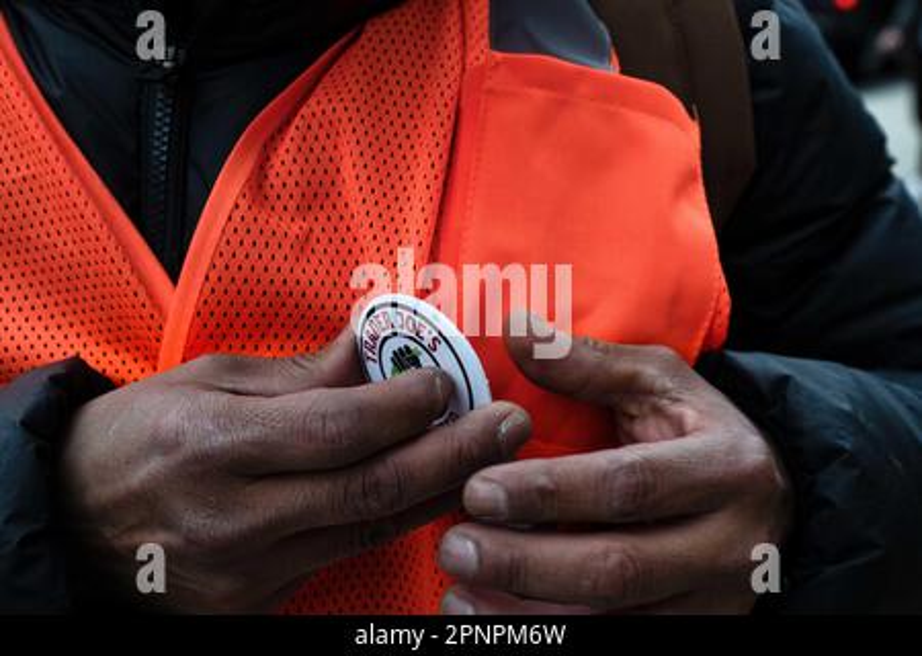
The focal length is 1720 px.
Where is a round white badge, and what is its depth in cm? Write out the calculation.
Position in the image: (421, 349)
Edges: (363, 312), (490, 396)
Size in pixels = √((490 - 363)² + (396 - 312)²) = 152 px
True size ≈ 5.3 cm
Distance = focal length × true size / size in pixels = 1720 × 5.3 / 152 = 60.0 cm
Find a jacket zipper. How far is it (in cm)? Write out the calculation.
Position in the image: (164, 160)
Edges: (166, 271), (171, 50)
Size in pixels = √((171 - 166)² + (271 - 50)²) = 221 px
True size ≈ 8.2 cm
Distance = focal length × true size / size in pixels = 1720 × 8.2 / 221 = 63.8 cm
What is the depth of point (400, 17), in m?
0.643
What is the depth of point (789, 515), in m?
0.646
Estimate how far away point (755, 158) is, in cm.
68.9
